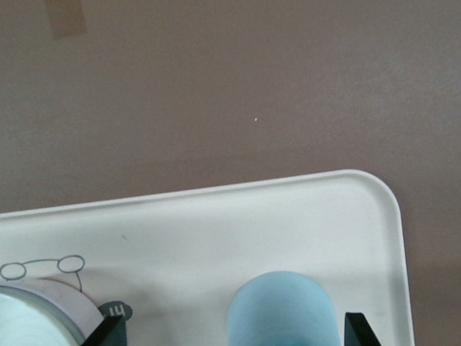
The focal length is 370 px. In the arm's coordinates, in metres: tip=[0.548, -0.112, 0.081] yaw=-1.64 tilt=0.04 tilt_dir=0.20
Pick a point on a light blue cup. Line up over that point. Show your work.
Light blue cup: pixel (285, 335)
Going straight down, the gripper lands at: (247, 266)
Gap right in the image: about 0.022 m
Gap up in the image: about -0.010 m
Image right, in the arm's axes = (cos(yaw), sin(yaw)) = (cos(-1.64), sin(-1.64)) = (-0.069, -0.998)
Image up, in the arm's axes = (-sin(yaw), cos(yaw)) = (0.998, -0.069)
Move = gap right * image right + gap up * image up = 0.022 * (-0.069, -0.998) + (-0.010) * (0.998, -0.069) = (-0.011, -0.021) m
Target = tip + move = (0.548, -0.112) + (-0.011, -0.021) = (0.537, -0.133) m
Length of the move = sqrt((-0.011)^2 + (-0.021)^2) = 0.024 m
Lined up already (within 0.02 m)? 0.024 >= 0.02, so no
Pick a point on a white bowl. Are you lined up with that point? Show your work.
White bowl: pixel (10, 335)
Going straight down, the gripper lands at: (247, 266)
Gap right in the image: about -0.153 m
Gap up in the image: about -0.038 m
Image right, in the arm's axes = (cos(yaw), sin(yaw)) = (cos(-1.64), sin(-1.64)) = (-0.069, -0.998)
Image up, in the arm's axes = (-sin(yaw), cos(yaw)) = (0.998, -0.069)
Move = gap right * image right + gap up * image up = -0.153 * (-0.069, -0.998) + (-0.038) * (0.998, -0.069) = (-0.027, 0.155) m
Target = tip + move = (0.548, -0.112) + (-0.027, 0.155) = (0.521, 0.043) m
Length of the move = sqrt((-0.027)^2 + 0.155^2) = 0.157 m
Lined up (within 0.02 m)? 0.157 >= 0.02, so no
